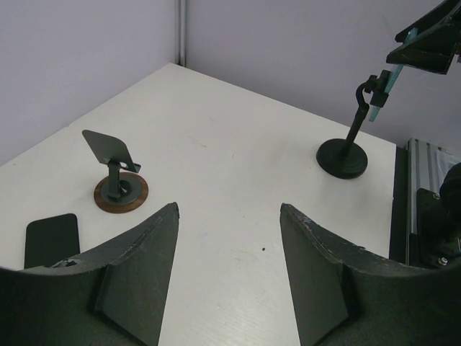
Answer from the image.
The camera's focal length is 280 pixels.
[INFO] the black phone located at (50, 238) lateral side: left
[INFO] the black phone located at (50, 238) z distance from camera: 0.428 m
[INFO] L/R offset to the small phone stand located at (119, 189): 0.193 m to the left
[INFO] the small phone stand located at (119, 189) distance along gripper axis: 0.212 m
